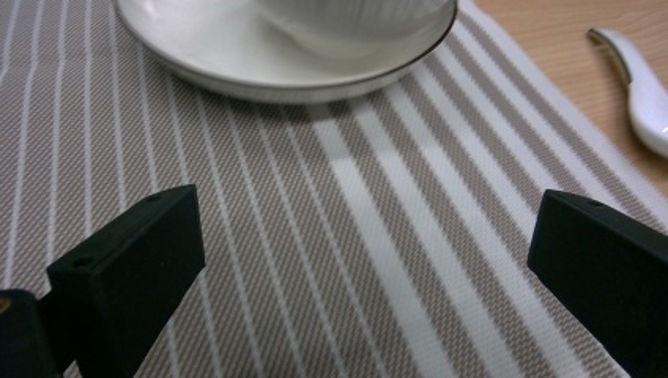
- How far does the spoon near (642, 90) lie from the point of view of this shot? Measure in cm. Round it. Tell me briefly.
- Estimated at 19 cm.
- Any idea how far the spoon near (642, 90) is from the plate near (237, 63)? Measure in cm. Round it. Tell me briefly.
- About 23 cm, straight-line.
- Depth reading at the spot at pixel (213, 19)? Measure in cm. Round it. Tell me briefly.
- Depth: 20 cm.
